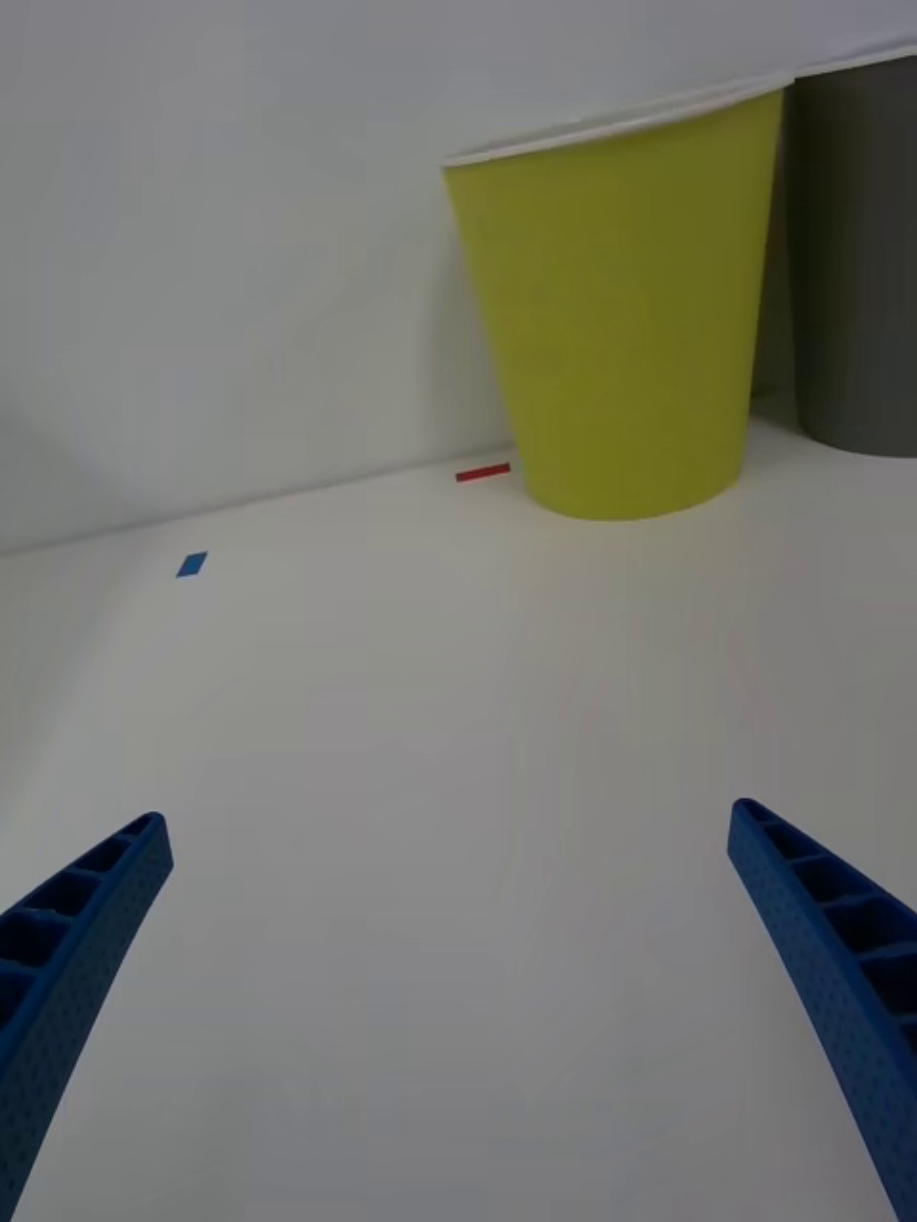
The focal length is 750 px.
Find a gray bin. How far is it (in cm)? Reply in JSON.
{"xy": [858, 247], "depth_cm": 44.0}
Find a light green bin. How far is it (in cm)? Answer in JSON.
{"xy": [619, 316], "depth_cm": 42.3}
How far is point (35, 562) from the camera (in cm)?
68.5
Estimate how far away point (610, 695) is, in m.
0.37
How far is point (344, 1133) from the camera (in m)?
0.22
